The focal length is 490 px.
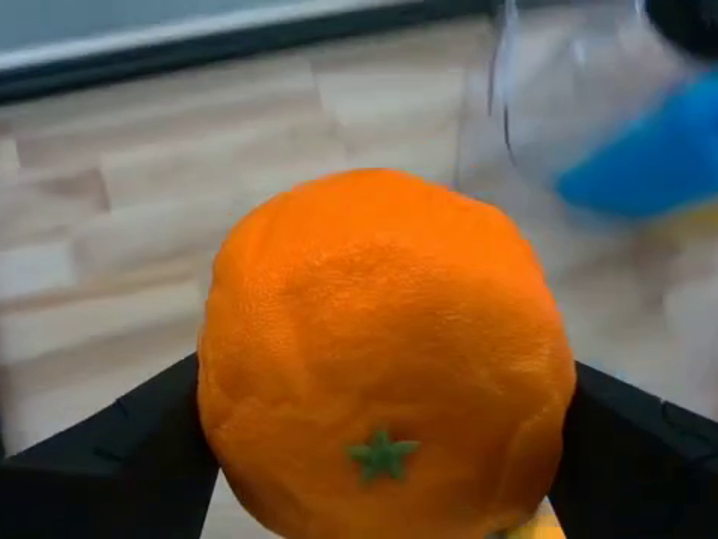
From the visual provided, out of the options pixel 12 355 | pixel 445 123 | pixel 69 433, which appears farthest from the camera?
pixel 445 123

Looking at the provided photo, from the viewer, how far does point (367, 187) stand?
0.281 ft

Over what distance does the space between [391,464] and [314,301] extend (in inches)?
1.10

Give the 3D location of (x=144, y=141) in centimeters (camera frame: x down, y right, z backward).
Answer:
(-9.7, -16.4, -35.9)

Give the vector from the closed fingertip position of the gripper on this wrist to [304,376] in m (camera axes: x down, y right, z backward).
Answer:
(-0.004, -0.012, 0.038)

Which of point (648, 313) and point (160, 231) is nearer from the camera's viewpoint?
point (160, 231)

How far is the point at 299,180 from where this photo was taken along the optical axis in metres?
0.38

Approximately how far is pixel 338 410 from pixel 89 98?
1.247 feet

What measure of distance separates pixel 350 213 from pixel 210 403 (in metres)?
0.04

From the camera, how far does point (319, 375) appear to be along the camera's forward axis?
72 millimetres

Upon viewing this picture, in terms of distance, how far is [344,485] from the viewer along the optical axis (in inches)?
2.95

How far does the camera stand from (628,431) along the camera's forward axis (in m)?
0.07

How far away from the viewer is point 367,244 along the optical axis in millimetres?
75

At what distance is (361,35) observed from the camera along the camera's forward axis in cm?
40.2

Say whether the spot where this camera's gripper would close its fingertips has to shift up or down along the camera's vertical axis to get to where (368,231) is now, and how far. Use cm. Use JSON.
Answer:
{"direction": "up", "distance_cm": 2.6}

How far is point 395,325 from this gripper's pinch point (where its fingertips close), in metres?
0.04

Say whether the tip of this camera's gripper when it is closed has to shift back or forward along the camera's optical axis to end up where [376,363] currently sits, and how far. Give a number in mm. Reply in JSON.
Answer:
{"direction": "back", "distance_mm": 37}

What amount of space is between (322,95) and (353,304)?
351 millimetres

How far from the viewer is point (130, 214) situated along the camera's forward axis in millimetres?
350

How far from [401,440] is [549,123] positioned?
1.348 feet

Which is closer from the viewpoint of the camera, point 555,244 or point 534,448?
point 534,448

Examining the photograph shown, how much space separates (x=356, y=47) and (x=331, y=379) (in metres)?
0.39

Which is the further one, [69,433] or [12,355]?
[12,355]

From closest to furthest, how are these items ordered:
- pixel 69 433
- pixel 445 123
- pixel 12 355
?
pixel 69 433 → pixel 12 355 → pixel 445 123

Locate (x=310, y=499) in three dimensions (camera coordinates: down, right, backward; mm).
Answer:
(36, -8, -75)

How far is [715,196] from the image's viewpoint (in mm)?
305

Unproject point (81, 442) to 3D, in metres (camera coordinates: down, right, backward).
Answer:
(0.022, -0.036, -0.060)
